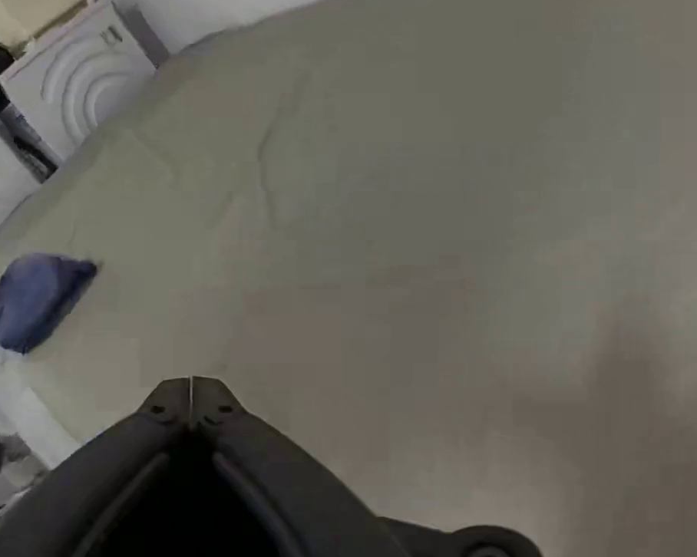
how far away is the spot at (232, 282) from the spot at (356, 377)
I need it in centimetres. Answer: approx. 17.6 centimetres
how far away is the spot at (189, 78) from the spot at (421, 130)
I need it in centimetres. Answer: approx. 81.5 centimetres
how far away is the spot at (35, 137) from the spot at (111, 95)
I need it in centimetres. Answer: approx. 32.1 centimetres
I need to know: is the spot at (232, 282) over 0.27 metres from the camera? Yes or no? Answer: yes
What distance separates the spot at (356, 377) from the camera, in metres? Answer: approx. 0.311 metres
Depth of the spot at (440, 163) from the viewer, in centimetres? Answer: approx. 40.7 centimetres
